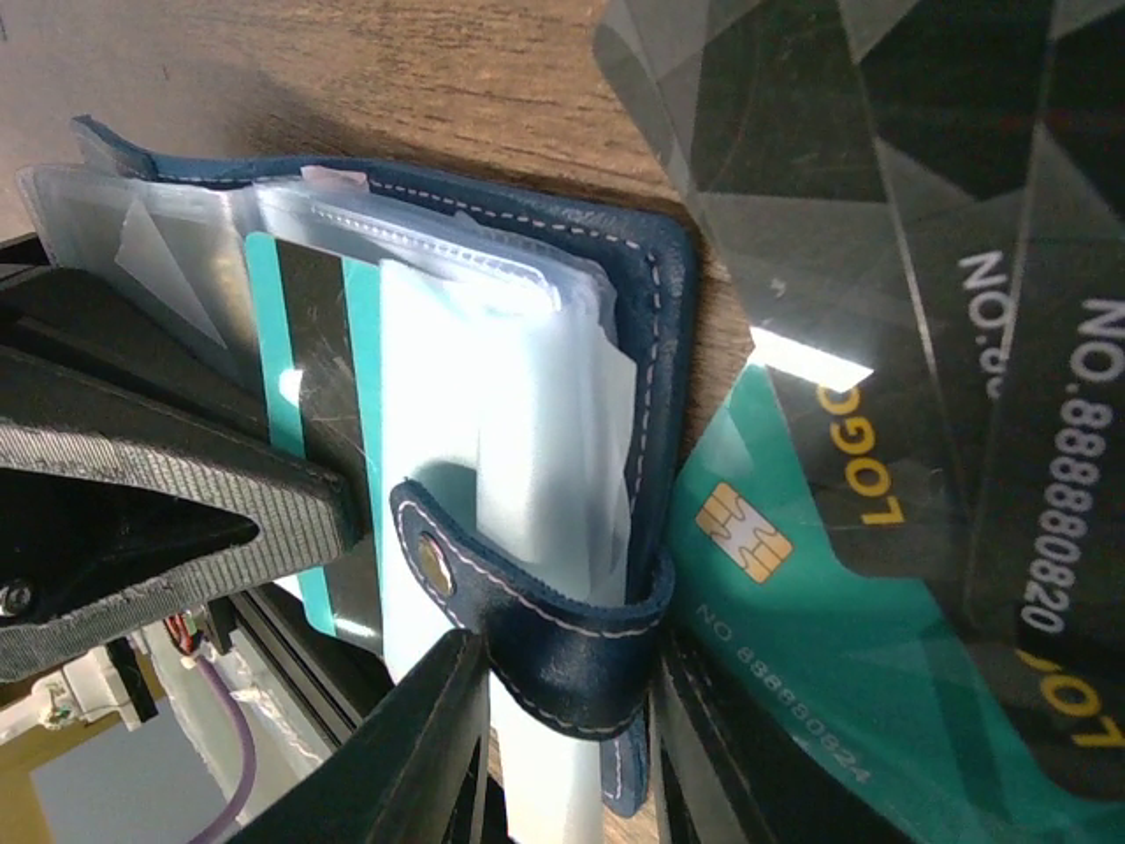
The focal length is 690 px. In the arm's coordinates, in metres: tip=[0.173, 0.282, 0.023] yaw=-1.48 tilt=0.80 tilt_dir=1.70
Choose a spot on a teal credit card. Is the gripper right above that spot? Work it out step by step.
Teal credit card: pixel (853, 658)
Going straight down, the gripper lands at: (570, 669)
Gap right in the image ≈ 0.032 m
Gap up in the image ≈ 0.018 m
Image right, in the arm's axes = (cos(yaw), sin(yaw)) = (cos(-1.48), sin(-1.48)) = (0.091, -0.996)
Image up, in the arm's axes = (-sin(yaw), cos(yaw)) = (0.996, 0.091)
Move = gap right · image right + gap up · image up = 0.032 · (0.091, -0.996) + 0.018 · (0.996, 0.091) = (0.021, -0.030) m
New position = tip + move = (0.173, 0.282) + (0.021, -0.030) = (0.194, 0.252) m
Distance to move = √(0.021² + (-0.030)²) = 0.037 m
Lined up (within 0.02 m)? 0.037 ≥ 0.02, so no
